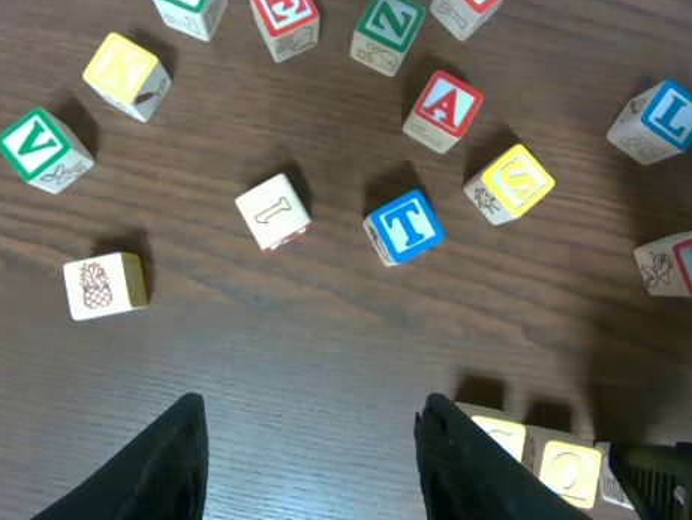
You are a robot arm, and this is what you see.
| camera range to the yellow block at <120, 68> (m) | 0.26 |
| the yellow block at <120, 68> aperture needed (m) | 0.03 |
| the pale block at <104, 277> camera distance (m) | 0.25 |
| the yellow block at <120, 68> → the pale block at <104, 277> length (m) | 0.11 |
